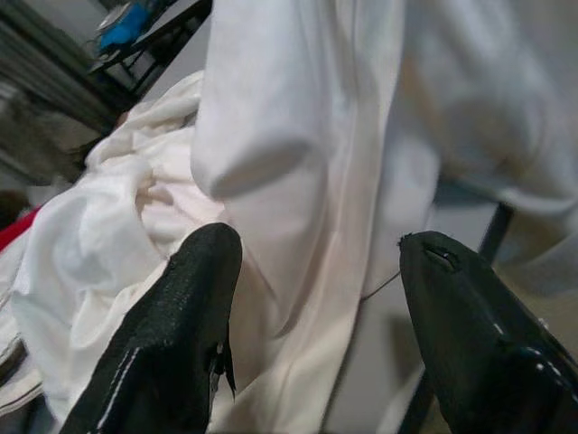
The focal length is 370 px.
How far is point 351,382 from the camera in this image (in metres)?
0.134

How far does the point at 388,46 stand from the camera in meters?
0.106

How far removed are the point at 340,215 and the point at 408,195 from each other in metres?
0.028

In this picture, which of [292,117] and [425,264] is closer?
[425,264]

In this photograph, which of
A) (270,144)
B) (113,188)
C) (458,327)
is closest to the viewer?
(458,327)

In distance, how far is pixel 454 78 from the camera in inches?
4.82

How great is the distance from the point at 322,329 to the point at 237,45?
0.104 meters

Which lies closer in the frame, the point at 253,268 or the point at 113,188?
the point at 253,268

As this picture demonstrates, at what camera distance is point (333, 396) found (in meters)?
0.134

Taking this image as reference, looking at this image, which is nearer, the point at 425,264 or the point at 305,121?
the point at 425,264

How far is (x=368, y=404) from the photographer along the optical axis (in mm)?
127

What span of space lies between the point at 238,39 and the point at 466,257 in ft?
0.311

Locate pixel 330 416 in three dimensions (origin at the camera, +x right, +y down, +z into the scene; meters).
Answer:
(0.014, 0.069, 0.131)

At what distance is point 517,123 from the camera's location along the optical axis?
0.419 ft

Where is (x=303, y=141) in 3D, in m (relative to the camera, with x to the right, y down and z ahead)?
(0.004, -0.026, 0.116)

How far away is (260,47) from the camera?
4.51 inches

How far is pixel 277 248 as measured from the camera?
0.412 ft

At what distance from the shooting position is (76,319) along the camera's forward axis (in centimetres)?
16.4

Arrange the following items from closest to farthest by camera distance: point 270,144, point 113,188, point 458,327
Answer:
point 458,327
point 270,144
point 113,188

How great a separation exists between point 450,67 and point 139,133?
15.39 inches

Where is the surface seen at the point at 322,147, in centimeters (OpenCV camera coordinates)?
(1.0, -2.5, 12.1)

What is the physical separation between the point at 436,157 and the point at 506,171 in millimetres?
28

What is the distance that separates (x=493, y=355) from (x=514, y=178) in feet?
0.334
